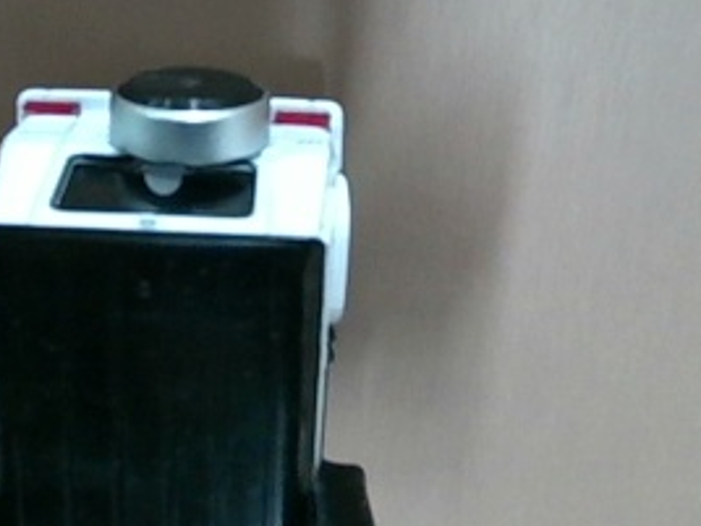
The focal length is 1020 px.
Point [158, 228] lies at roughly 0.119 m from the camera.
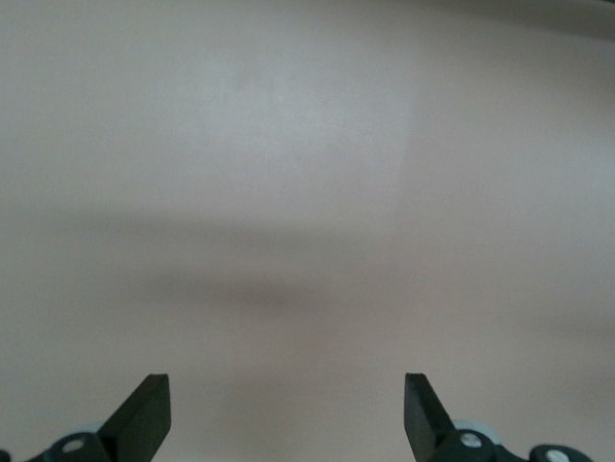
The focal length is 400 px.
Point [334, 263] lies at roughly 0.569 m from the camera.
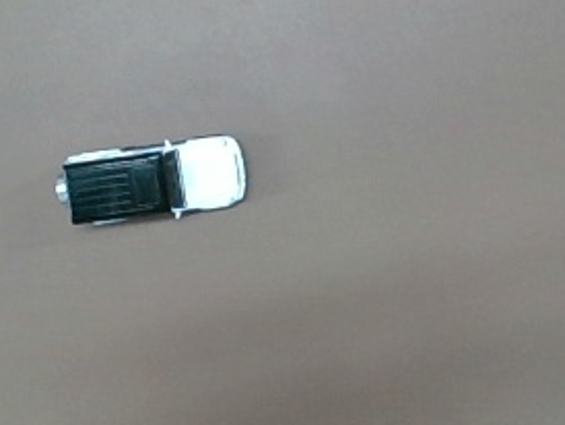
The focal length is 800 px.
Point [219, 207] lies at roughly 0.578 m from the camera.
